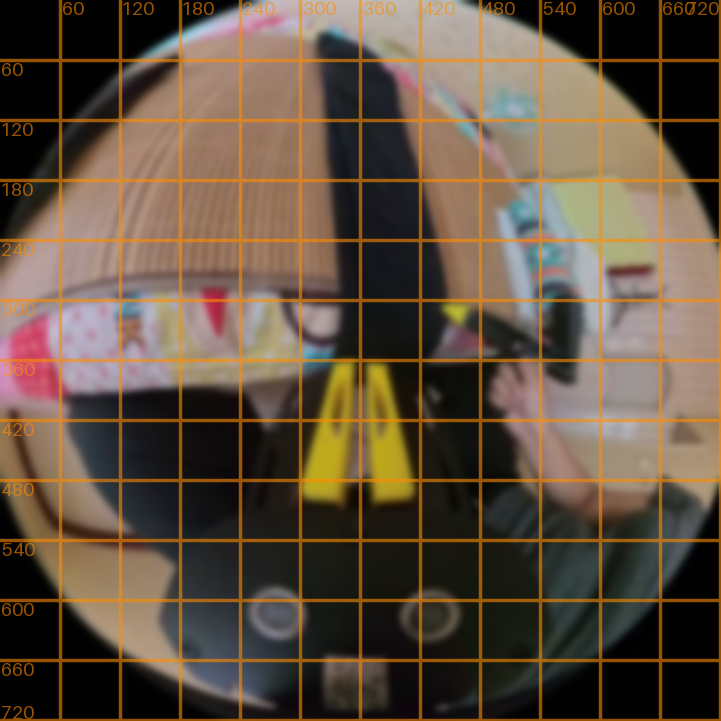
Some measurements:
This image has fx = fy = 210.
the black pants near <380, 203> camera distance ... 22.4 cm
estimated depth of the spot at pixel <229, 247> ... 14.4 cm
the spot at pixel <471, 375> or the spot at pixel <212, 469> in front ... the spot at pixel <212, 469>
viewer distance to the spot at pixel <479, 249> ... 41.4 cm
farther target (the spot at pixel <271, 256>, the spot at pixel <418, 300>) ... the spot at pixel <418, 300>
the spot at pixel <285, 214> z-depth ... 17.2 cm
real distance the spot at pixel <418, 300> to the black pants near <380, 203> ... 13.8 cm
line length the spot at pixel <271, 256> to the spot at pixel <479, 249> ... 47.2 cm
